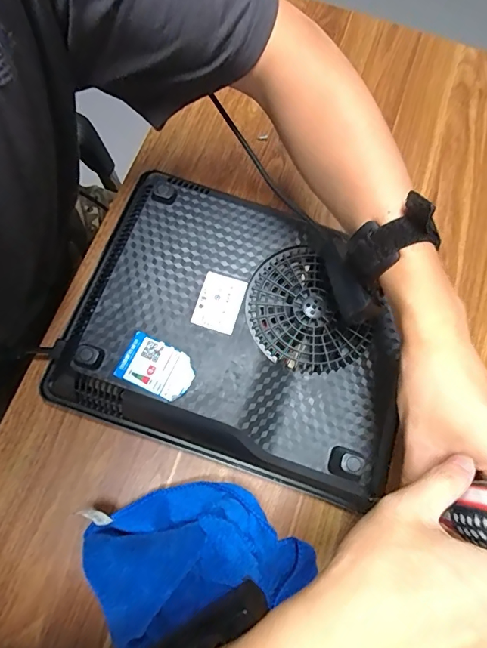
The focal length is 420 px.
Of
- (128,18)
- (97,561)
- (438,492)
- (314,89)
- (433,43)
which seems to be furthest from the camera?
(433,43)

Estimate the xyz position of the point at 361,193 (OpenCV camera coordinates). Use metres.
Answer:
(0.082, -0.091, 0.294)

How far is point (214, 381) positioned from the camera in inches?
14.93

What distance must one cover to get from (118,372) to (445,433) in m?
0.265

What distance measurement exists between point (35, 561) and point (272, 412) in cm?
25.2

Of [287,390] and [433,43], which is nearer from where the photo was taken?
[287,390]

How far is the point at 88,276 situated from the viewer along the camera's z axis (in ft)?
1.494

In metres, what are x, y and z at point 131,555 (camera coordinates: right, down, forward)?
(-0.088, 0.183, 0.332)

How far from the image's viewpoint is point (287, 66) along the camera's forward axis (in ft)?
0.987

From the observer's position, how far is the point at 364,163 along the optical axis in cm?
29.0

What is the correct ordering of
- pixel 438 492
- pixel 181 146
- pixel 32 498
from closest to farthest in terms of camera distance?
1. pixel 438 492
2. pixel 32 498
3. pixel 181 146

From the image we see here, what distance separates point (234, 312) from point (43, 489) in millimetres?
245

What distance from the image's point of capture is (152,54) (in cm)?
29.0

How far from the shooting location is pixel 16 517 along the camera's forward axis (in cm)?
38.6

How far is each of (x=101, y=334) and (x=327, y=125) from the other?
258 mm

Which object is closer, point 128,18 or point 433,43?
point 128,18

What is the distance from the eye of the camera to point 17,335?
0.418 metres

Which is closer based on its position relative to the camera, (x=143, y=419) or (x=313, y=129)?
(x=313, y=129)

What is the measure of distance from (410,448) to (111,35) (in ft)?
1.108

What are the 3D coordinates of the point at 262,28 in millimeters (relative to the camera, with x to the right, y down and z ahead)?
(13, -207, 294)

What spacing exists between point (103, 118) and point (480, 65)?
21.07 inches

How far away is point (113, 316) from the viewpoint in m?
0.392

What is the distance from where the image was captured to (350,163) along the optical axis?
0.965ft
